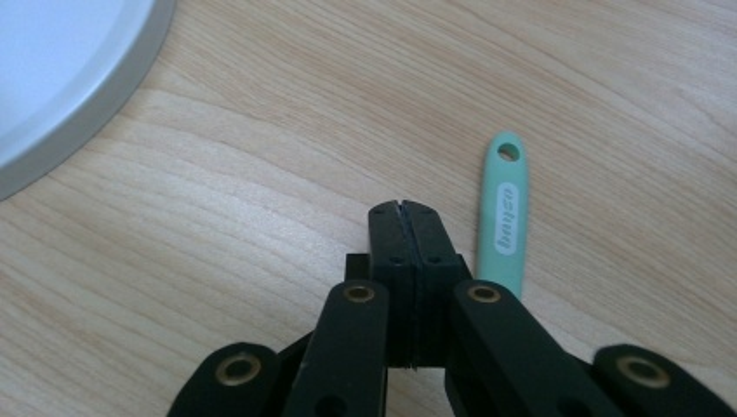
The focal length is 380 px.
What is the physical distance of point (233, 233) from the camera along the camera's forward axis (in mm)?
124

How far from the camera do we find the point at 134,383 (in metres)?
0.108

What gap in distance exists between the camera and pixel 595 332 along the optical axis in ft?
0.382

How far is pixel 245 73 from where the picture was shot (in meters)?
0.146

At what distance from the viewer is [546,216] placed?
5.08 inches

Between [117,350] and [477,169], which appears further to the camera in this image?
[477,169]

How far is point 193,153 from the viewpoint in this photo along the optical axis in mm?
134

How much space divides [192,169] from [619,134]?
6.16 inches

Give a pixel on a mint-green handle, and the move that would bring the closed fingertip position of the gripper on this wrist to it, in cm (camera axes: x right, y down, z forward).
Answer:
[506,216], offset (3.6, -0.4, 0.9)

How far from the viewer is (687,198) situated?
13.2 centimetres

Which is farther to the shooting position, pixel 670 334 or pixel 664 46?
pixel 664 46

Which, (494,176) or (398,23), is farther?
(398,23)

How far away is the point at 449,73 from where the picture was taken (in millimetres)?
148

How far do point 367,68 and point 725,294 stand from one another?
14.5 cm

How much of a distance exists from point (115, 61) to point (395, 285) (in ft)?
0.424

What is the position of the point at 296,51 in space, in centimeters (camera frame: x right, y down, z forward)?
(-2.8, -6.2, 15.0)

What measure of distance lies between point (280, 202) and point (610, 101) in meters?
0.131

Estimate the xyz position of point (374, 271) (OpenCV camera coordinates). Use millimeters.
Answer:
(1, 13, 76)
